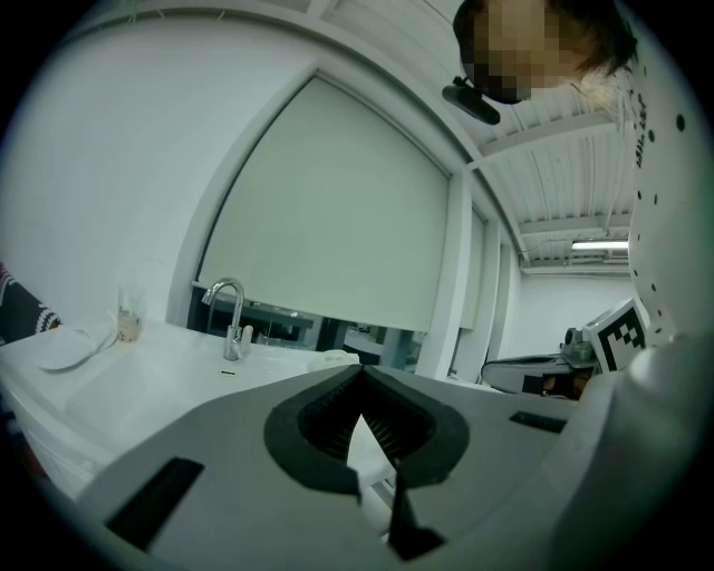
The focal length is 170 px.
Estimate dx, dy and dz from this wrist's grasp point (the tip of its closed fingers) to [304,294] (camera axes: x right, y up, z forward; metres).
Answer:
(-0.271, 0.000, 0.688)

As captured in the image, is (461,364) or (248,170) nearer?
(248,170)

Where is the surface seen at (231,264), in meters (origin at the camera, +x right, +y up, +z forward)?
(-0.547, 0.083, 0.628)

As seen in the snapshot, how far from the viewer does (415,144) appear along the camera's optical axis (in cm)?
120.9

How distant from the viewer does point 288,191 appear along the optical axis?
2.401 ft

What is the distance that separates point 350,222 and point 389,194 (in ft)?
1.296

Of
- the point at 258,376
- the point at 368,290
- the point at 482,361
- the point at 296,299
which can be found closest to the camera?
the point at 258,376

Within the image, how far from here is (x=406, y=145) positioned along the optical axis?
1155 mm

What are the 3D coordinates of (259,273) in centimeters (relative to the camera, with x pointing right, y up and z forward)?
(-44.0, 4.6, 69.2)

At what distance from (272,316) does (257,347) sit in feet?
2.466

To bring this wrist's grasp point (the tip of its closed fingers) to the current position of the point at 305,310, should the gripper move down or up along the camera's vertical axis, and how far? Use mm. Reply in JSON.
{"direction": "down", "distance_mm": 78}

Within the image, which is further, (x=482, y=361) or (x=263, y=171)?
(x=482, y=361)

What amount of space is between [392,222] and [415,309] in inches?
25.63

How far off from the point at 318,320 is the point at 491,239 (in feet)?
7.956

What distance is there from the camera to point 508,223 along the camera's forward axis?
2.138m

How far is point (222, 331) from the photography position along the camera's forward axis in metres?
1.040

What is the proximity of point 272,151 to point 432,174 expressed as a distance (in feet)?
4.383

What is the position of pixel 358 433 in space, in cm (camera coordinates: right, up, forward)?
(0.2, -34.2, 31.1)

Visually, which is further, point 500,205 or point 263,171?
point 500,205

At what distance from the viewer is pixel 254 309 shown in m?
1.164

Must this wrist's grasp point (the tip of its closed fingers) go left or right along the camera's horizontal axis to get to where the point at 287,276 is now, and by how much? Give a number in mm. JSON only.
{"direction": "left", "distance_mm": 339}

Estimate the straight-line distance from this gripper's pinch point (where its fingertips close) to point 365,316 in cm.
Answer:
88.8

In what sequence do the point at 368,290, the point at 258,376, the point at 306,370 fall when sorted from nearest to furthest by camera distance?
the point at 258,376, the point at 306,370, the point at 368,290

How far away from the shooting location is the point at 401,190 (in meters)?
1.110

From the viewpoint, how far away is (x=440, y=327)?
4.128ft

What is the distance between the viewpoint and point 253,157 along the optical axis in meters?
0.629

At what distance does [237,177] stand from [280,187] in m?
0.214
